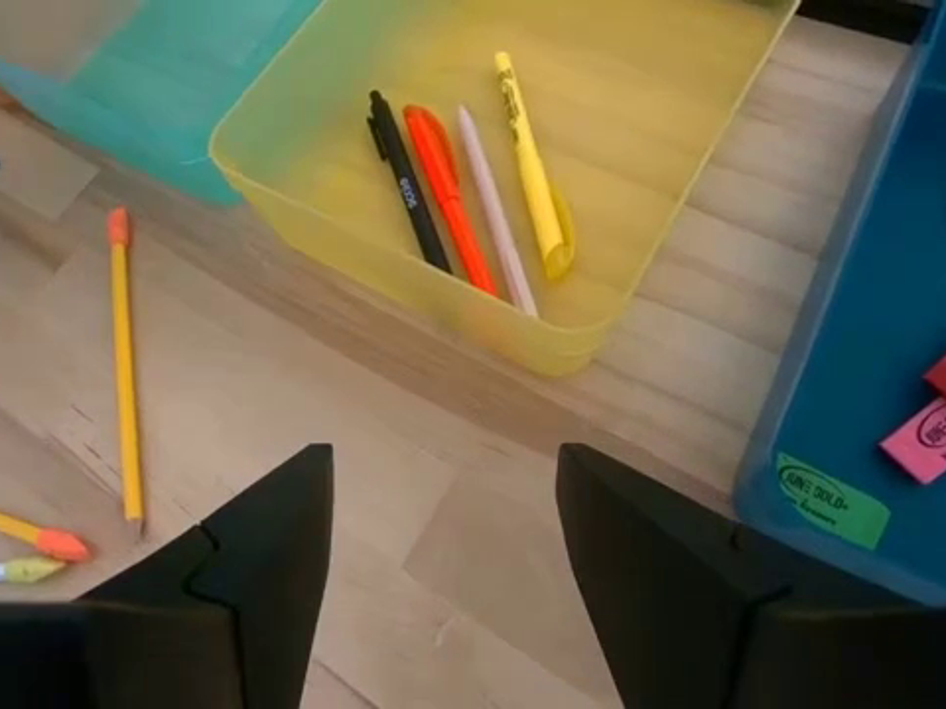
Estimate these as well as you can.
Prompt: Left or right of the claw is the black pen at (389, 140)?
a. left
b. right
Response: a. left

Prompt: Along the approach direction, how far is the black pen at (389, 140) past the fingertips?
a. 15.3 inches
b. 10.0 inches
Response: b. 10.0 inches

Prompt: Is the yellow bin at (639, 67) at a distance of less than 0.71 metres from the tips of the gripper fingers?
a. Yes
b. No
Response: a. Yes

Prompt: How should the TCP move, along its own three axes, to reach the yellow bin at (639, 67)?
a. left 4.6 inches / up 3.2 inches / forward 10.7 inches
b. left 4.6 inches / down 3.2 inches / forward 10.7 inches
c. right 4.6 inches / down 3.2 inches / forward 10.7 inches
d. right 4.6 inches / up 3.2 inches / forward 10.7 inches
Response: d. right 4.6 inches / up 3.2 inches / forward 10.7 inches

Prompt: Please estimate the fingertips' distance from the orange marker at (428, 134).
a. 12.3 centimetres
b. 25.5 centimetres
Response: b. 25.5 centimetres

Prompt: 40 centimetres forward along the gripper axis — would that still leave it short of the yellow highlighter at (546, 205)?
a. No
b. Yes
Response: a. No

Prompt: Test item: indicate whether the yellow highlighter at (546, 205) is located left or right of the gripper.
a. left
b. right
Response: b. right

